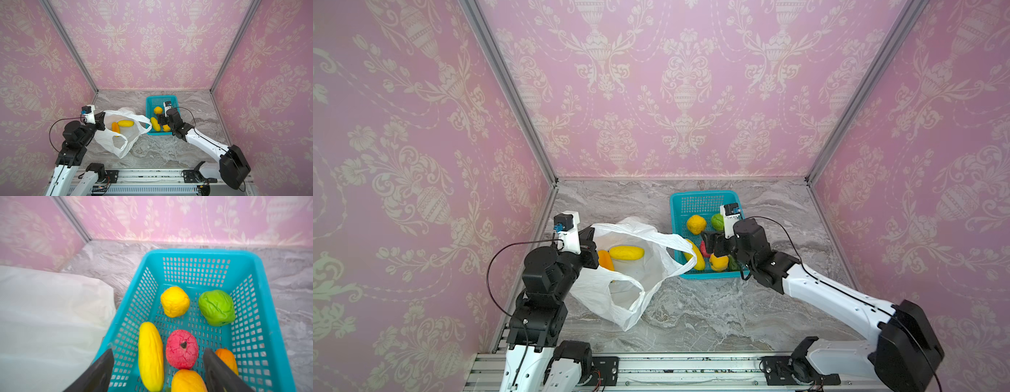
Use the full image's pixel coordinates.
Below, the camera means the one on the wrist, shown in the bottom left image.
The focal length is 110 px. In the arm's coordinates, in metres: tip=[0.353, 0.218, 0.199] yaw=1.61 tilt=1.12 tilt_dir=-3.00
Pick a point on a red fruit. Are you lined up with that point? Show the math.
Red fruit: at (182, 349)
Going straight down, the gripper lands at: (173, 369)
Offset right in the picture ≈ 0.023 m
Offset up in the picture ≈ 0.026 m
Picture right, in the arm's axes = (cos(yaw), sin(yaw)) = (cos(1.61), sin(1.61)) = (-0.039, 0.999)
Picture up, in the arm's axes = (-sin(yaw), cos(yaw)) = (-0.999, -0.039)
Move = offset right · picture right + offset up · picture up = 0.023 · (-0.039, 0.999) + 0.026 · (-0.999, -0.039) = (-0.027, 0.022) m
Target = tip + move = (0.353, 0.218) + (-0.027, 0.022) = (0.326, 0.240) m
Distance to move = √((-0.027)² + 0.022²) = 0.035 m
Lined up (within 0.02 m)? 0.035 ≥ 0.02, so no
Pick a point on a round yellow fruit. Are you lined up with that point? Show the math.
Round yellow fruit: at (175, 301)
Going straight down, the gripper lands at: (173, 369)
Offset right in the picture ≈ 0.021 m
Offset up in the picture ≈ 0.116 m
Picture right, in the arm's axes = (cos(yaw), sin(yaw)) = (cos(1.61), sin(1.61)) = (-0.039, 0.999)
Picture up, in the arm's axes = (-sin(yaw), cos(yaw)) = (-0.999, -0.039)
Move = offset right · picture right + offset up · picture up = 0.021 · (-0.039, 0.999) + 0.116 · (-0.999, -0.039) = (-0.117, 0.016) m
Target = tip + move = (0.353, 0.218) + (-0.117, 0.016) = (0.236, 0.234) m
Distance to move = √((-0.117)² + 0.016²) = 0.118 m
Lined up (within 0.02 m)? 0.118 ≥ 0.02, so no
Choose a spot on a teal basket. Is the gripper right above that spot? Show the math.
Teal basket: at (203, 252)
Going straight down, the gripper lands at: (173, 369)
Offset right in the picture ≈ 0.100 m
Offset up in the picture ≈ 0.212 m
Picture right, in the arm's axes = (cos(yaw), sin(yaw)) = (cos(1.61), sin(1.61)) = (-0.039, 0.999)
Picture up, in the arm's axes = (-sin(yaw), cos(yaw)) = (-0.999, -0.039)
Move = offset right · picture right + offset up · picture up = 0.100 · (-0.039, 0.999) + 0.212 · (-0.999, -0.039) = (-0.216, 0.092) m
Target = tip + move = (0.353, 0.218) + (-0.216, 0.092) = (0.137, 0.310) m
Distance to move = √((-0.216)² + 0.092²) = 0.235 m
Lined up (within 0.02 m)? 0.235 ≥ 0.02, so no
